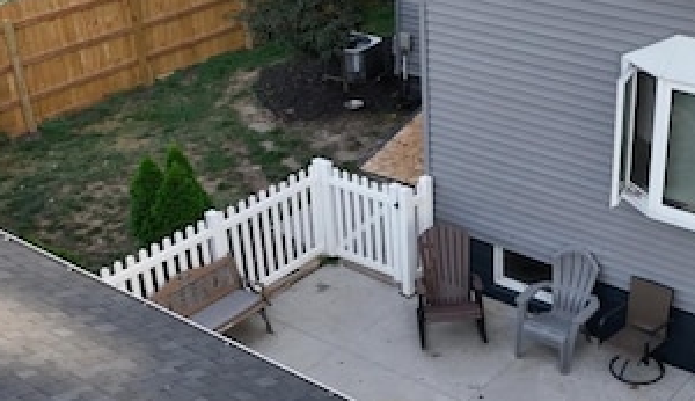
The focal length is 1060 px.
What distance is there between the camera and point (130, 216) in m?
12.7

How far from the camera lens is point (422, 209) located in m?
11.2

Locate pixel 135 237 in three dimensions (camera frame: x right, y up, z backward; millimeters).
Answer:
(-2291, -419, -12041)

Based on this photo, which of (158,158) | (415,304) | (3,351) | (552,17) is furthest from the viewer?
(158,158)

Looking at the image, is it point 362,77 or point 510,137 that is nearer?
point 510,137

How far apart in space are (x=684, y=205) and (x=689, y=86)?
112 cm

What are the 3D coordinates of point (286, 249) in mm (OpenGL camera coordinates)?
(-659, -539, -11830)

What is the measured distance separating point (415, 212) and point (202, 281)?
2.30m

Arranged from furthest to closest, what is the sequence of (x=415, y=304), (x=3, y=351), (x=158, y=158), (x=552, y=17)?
(x=158, y=158) → (x=415, y=304) → (x=552, y=17) → (x=3, y=351)

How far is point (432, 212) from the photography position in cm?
1132

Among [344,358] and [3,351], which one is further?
[344,358]

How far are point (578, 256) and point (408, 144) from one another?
502 centimetres

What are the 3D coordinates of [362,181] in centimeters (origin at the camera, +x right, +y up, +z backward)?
(17, 19, -1148)

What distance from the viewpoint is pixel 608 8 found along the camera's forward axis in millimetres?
9036

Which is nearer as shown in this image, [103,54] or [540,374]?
[540,374]

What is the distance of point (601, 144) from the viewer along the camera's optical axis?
9.60 metres

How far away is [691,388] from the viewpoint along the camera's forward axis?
9596 mm

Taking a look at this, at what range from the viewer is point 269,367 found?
235 inches

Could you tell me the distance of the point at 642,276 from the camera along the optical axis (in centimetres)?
982

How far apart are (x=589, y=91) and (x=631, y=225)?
1322mm

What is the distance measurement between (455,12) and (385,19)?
9.49 m

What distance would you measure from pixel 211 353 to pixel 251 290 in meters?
4.73

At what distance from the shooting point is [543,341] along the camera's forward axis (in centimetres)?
998
